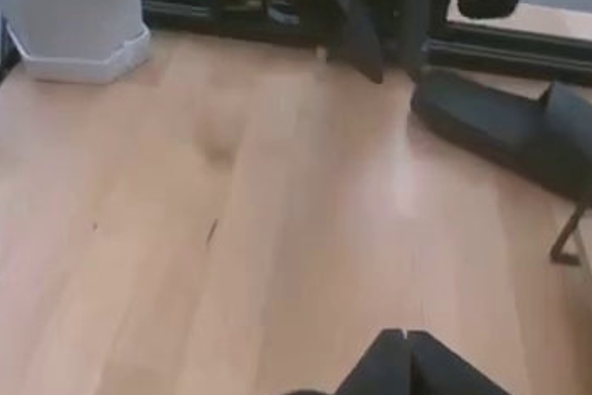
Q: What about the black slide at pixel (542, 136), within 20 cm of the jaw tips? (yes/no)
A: No.
